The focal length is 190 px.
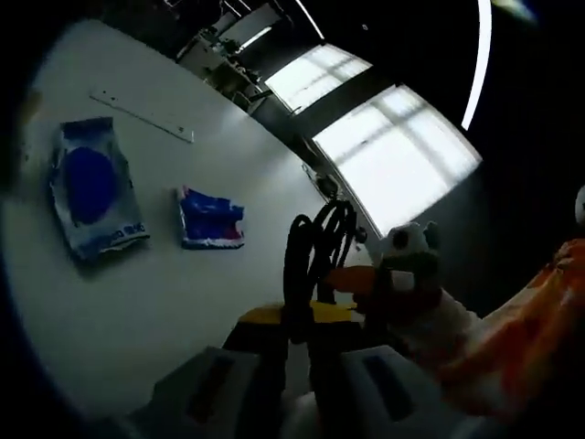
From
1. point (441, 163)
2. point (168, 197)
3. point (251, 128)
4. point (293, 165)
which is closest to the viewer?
point (168, 197)

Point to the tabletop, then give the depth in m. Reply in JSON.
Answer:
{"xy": [164, 302], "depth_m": 0.161}

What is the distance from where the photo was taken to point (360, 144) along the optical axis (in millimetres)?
2401

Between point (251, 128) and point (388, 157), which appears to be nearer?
point (251, 128)

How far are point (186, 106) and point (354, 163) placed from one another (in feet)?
7.48

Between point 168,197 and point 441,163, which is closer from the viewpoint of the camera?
point 168,197

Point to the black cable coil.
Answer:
(315,248)

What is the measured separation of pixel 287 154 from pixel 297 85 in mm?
2885

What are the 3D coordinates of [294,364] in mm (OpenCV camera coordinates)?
(-5, 235, 244)

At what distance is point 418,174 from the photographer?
1.97 metres

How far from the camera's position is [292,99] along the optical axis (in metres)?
3.08

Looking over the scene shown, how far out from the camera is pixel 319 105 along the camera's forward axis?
2760mm

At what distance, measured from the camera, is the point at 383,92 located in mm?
2315

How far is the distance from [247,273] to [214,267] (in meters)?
0.07

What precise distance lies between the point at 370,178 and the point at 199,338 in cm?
242.6

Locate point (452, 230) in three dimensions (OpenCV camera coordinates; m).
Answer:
(1.732, 0.150, 1.646)

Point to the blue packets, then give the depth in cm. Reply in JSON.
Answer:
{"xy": [210, 218], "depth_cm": 27.9}

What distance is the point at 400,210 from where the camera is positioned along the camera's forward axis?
2.03m

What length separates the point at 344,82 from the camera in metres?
2.64

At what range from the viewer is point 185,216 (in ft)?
0.77
